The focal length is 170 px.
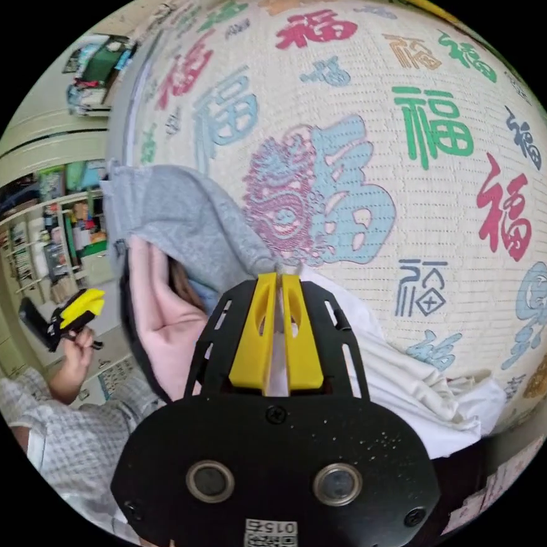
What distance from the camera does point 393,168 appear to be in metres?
0.123

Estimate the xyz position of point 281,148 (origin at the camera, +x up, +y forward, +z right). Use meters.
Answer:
(0.138, 0.166, 0.007)

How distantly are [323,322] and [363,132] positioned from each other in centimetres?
17.6

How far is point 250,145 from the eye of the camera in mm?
181

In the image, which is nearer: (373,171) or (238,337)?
(238,337)

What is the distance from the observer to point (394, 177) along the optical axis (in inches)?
4.93

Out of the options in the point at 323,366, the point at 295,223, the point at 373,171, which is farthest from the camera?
the point at 295,223

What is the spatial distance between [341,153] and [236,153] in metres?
0.130

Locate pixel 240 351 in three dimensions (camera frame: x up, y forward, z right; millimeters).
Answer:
(-33, 69, -14)

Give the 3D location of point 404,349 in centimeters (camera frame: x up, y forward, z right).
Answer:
(-9.1, 16.3, 15.8)

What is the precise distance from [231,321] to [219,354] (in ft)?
0.061

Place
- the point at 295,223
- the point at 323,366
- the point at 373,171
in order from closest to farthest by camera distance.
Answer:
1. the point at 323,366
2. the point at 373,171
3. the point at 295,223

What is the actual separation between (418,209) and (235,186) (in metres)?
0.211

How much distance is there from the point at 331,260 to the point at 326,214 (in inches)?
1.90

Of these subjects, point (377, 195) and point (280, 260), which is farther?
point (280, 260)

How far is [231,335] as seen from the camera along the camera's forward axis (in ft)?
0.249

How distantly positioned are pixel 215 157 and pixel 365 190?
0.657 feet

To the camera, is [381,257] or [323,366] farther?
[381,257]

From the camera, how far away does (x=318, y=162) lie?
15.5cm

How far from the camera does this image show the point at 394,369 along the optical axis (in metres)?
0.157

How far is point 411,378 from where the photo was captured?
5.80 inches

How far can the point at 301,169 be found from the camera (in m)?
0.165

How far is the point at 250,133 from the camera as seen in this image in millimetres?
175
